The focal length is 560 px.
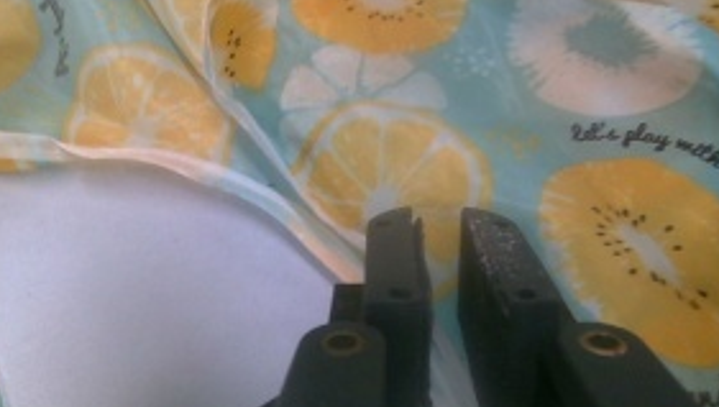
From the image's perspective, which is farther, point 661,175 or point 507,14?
point 507,14

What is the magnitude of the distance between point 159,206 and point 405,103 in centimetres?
6.7

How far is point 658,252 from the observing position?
114mm

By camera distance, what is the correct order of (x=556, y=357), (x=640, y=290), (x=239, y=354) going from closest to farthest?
(x=556, y=357) → (x=640, y=290) → (x=239, y=354)

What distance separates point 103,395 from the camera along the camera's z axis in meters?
0.127

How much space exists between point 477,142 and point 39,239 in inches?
4.42

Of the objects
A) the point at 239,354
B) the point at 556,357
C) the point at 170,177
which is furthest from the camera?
the point at 170,177

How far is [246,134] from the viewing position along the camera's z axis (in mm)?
142

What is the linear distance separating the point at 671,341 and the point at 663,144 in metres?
0.052

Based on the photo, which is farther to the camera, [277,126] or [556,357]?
[277,126]

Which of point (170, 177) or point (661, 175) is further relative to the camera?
point (170, 177)

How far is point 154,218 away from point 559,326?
0.106m

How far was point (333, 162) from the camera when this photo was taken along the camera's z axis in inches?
5.23

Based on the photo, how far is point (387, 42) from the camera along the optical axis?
14.3 cm

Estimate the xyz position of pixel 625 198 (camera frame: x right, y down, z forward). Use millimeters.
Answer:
(59, -1, 120)

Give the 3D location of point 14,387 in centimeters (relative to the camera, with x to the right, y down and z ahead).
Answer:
(-7.8, 4.2, 12.8)

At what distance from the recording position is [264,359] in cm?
12.5

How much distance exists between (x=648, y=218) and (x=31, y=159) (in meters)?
0.155

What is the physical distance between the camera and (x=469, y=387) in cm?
10.0

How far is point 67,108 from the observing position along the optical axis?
6.11 inches

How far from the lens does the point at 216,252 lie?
0.448 ft

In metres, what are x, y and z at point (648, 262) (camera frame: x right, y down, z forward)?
(0.061, 0.012, 0.113)

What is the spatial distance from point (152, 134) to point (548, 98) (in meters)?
0.101
